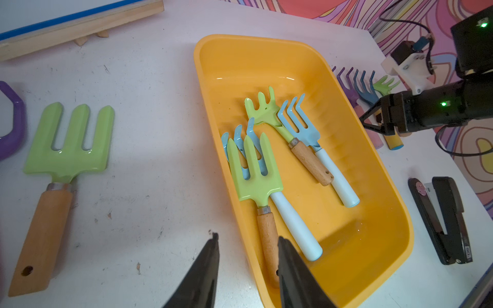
Would the green fork at pixel column 69, row 149 survive a crop that discards everything to the right of the gripper?
=> Yes
An arrow in the image starts at the green fork at pixel column 69, row 149 and ends at the green wooden-handled rake at pixel column 256, row 171. Ignoring vertical movement, which way does it point, left or right?
=> Right
A caption banner slides in from one edge of the photo. From which edge, top or bottom, must it come to cover the pale blue rake at pixel column 293, row 226 before the bent green rake at pixel column 263, row 112?
=> Bottom
